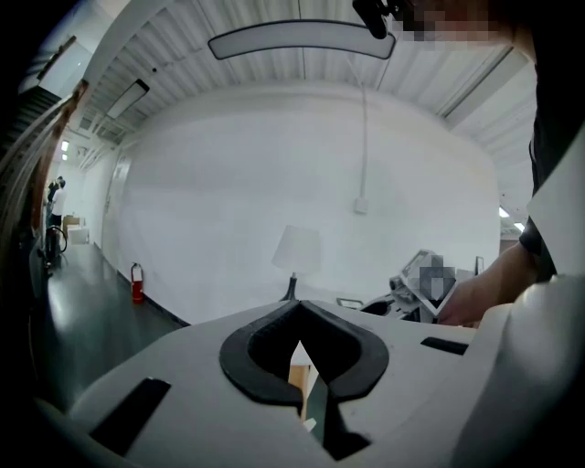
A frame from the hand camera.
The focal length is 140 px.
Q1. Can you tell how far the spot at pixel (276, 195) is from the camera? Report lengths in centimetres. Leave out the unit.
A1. 91.3

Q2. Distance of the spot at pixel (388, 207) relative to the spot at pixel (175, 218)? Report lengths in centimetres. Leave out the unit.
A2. 171.4

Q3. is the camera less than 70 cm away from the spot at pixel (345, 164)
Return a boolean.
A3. false

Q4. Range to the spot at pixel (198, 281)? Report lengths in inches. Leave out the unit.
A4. 37.5

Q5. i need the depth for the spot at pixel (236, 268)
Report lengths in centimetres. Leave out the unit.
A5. 92.2

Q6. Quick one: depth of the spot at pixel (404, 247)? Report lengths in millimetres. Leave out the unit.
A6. 812

